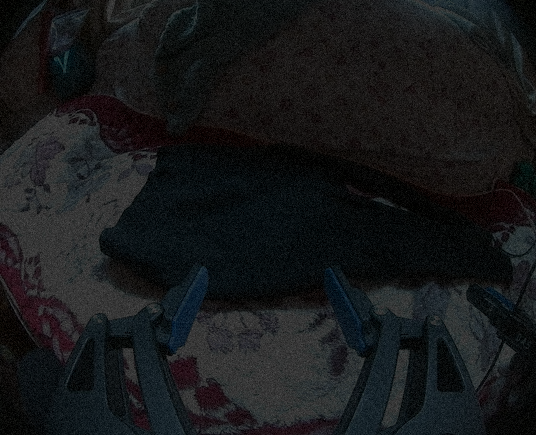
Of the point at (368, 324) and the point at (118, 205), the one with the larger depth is the point at (118, 205).
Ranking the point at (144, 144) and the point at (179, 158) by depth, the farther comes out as the point at (144, 144).
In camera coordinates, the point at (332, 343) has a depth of 140 mm.
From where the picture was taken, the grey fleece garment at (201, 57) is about 321 mm away.
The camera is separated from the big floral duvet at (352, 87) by 338 mm.
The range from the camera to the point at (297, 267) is 171 mm.
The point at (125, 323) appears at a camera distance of 64 mm.
